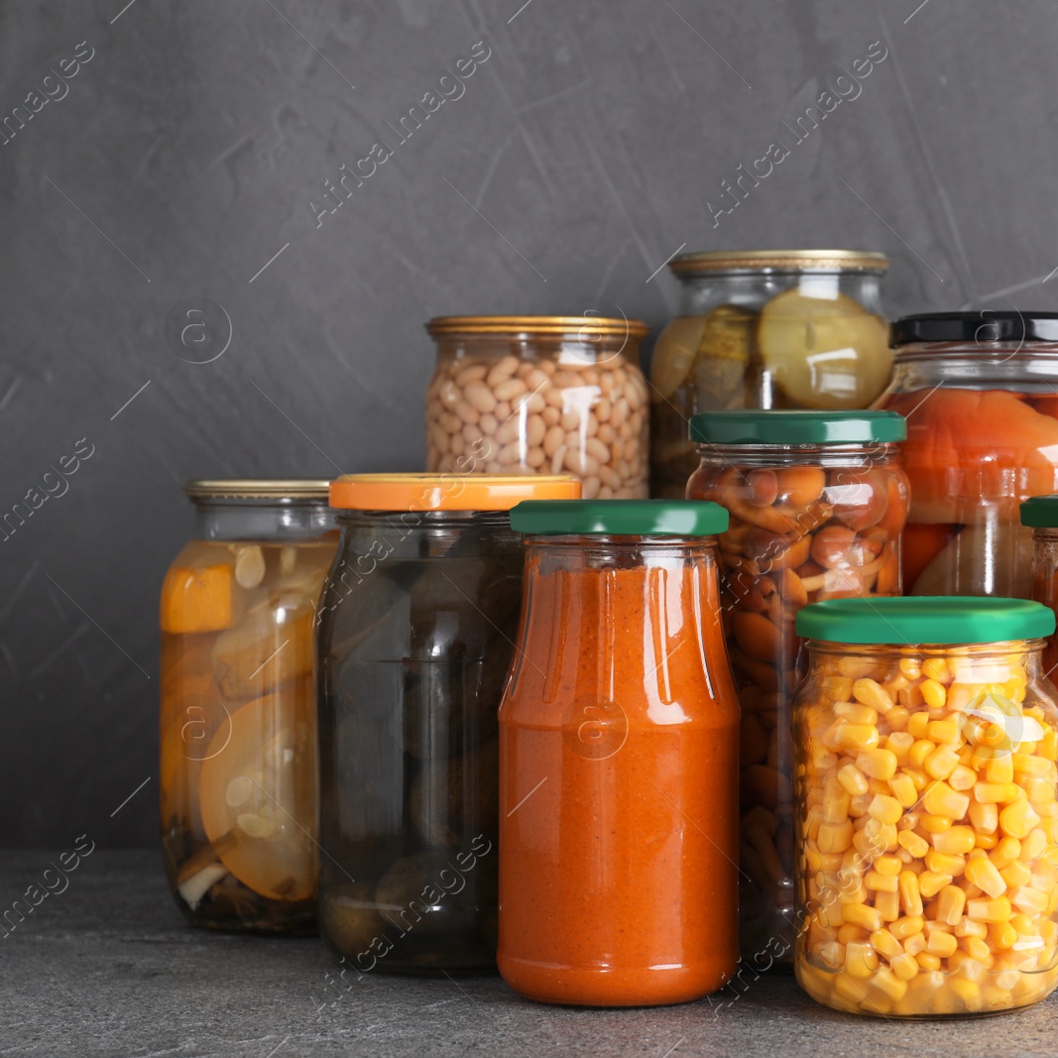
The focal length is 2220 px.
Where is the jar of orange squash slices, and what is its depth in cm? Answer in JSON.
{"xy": [243, 706], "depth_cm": 87.0}
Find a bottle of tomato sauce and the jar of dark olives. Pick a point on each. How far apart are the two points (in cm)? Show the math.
Bottle of tomato sauce: pixel (621, 757), depth ≈ 75.0 cm
Jar of dark olives: pixel (417, 713), depth ≈ 79.4 cm
Offset in the image plane ≈ 7.7 cm
Depth offset = 79.4 − 75.0 = 4.4 cm
Total distance = √(offset in the image plane² + depth offset²) = √(7.7² + 4.4²) = 8.9 cm
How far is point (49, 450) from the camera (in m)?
1.002
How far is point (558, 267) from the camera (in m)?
0.996
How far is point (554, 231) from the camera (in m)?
0.995
